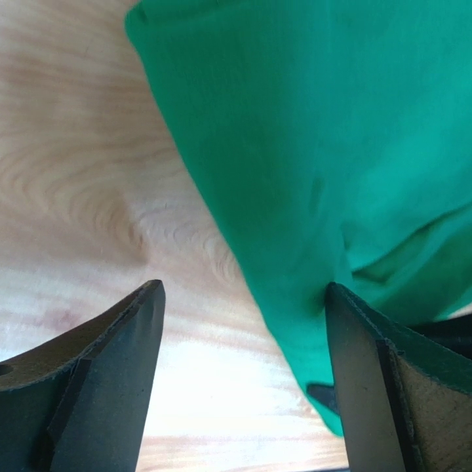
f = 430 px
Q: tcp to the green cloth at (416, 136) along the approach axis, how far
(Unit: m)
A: 0.063
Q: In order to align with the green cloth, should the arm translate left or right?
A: right
